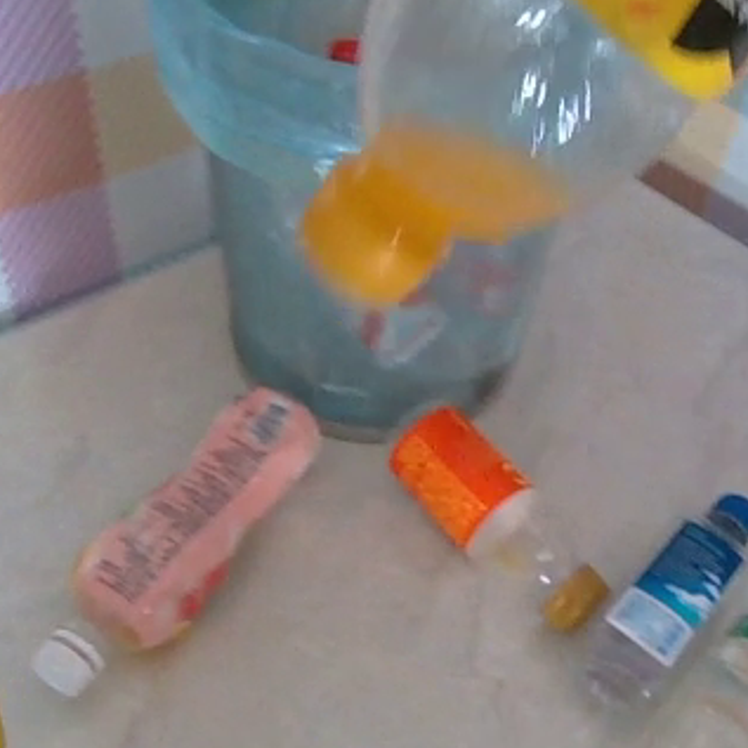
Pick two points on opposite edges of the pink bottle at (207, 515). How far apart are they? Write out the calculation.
Real span ≈ 20.6 cm
Opposite edges: (43, 680), (310, 413)
Span in pixels = √((310 − 43)² + (680 − 413)²) = 378 px
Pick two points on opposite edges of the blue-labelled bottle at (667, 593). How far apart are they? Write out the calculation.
Real span ≈ 4.2 cm
Opposite edges: (643, 575), (707, 623)
Span in pixels = √((707 − 643)² + (623 − 575)²) = 80 px
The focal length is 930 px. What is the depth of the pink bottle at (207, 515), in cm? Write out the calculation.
Distance = focal length × real span ÷ span in pixels = 930 × 20.6 ÷ 378 = 50.7 cm
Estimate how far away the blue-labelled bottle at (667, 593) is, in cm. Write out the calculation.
Distance = focal length × real span ÷ span in pixels = 930 × 4.2 ÷ 80 = 48.8 cm
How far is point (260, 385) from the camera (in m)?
0.646
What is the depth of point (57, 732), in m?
0.475
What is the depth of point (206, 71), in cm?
43.5
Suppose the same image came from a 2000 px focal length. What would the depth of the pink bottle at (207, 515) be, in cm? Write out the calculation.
Distance = focal length × real span ÷ span in pixels = 2000 × 20.6 ÷ 378 = 109.0 cm
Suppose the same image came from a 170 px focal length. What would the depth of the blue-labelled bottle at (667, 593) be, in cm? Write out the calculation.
Distance = focal length × real span ÷ span in pixels = 170 × 4.2 ÷ 80 = 8.9 cm
